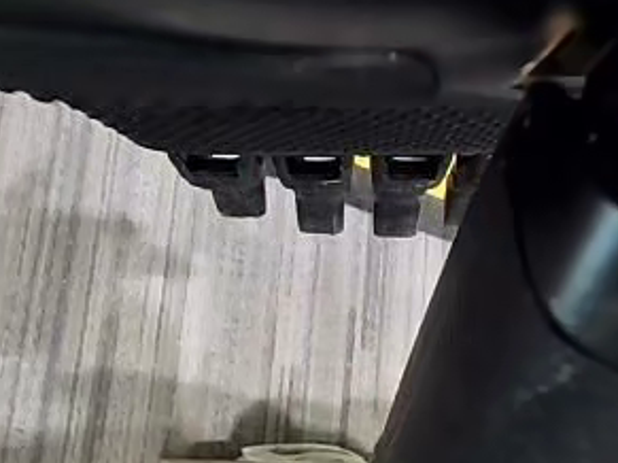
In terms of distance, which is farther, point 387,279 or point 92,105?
point 387,279

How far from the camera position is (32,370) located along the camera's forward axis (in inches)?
22.33

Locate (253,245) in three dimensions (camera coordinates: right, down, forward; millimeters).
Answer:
(-56, 16, 680)

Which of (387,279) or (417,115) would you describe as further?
(387,279)

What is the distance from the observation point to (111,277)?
1.991ft

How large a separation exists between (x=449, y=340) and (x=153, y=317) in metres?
0.582

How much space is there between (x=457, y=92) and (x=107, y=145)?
60.0cm

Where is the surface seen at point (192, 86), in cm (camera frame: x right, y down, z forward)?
(-1.2, -1.5, 6.8)

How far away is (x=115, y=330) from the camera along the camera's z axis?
0.601 m

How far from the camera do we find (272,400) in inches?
26.05

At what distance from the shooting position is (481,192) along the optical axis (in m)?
0.061

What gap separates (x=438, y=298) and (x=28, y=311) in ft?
1.868

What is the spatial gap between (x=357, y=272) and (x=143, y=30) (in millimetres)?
694

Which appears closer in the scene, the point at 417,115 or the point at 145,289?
the point at 417,115

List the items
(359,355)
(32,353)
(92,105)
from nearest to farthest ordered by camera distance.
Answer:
(92,105), (32,353), (359,355)

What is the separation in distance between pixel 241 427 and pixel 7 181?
12.12 inches

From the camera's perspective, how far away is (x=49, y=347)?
1.890 ft

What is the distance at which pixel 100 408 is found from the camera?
58.4cm

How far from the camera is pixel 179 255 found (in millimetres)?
640

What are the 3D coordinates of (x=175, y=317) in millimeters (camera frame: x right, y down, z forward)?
(-126, 83, 628)

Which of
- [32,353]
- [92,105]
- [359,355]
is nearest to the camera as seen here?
[92,105]

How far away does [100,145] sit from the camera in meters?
0.623

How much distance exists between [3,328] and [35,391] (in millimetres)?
59
